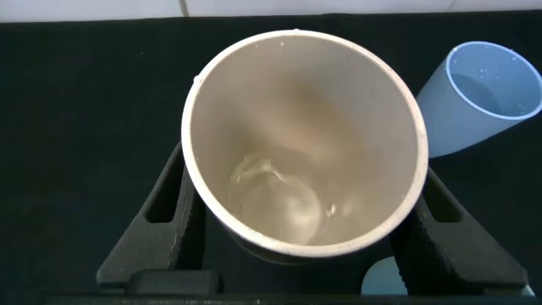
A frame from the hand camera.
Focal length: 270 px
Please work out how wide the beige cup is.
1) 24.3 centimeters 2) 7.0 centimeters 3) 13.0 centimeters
2

